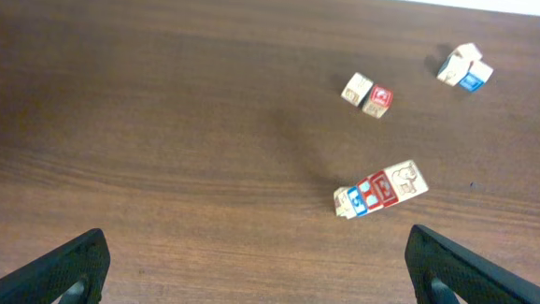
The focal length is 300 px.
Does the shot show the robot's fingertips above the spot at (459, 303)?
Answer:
Yes
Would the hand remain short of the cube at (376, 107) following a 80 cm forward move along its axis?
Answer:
No
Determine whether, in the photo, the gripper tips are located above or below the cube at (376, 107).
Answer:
Below
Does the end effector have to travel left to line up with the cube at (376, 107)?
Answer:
No
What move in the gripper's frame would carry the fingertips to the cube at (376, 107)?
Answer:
Right: 17.2 cm, then down: 8.7 cm, then forward: 35.2 cm
